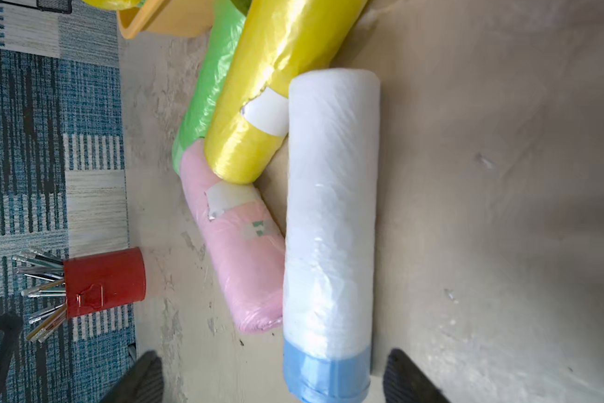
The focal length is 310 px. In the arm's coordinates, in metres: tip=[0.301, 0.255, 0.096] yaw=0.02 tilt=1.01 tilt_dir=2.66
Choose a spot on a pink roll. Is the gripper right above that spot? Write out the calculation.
Pink roll: pixel (237, 227)
Going straight down, the gripper lands at: (421, 301)
Offset right in the image ≈ -0.099 m
Offset up in the image ≈ 0.023 m
Image right, in the arm's axes = (cos(yaw), sin(yaw)) = (cos(0.02), sin(0.02)) = (1.000, 0.020)
Image up, in the arm's axes = (-sin(yaw), cos(yaw)) = (-0.020, 1.000)
Move = offset right × image right + offset up × image up = -0.099 × (1.000, 0.020) + 0.023 × (-0.020, 1.000) = (-0.099, 0.021) m
New position = tip + move = (0.301, 0.255) + (-0.099, 0.021) = (0.202, 0.276) m
Length of the move = √((-0.099)² + 0.021²) = 0.101 m
Lined up (within 0.02 m)? 0.101 ≥ 0.02, so no
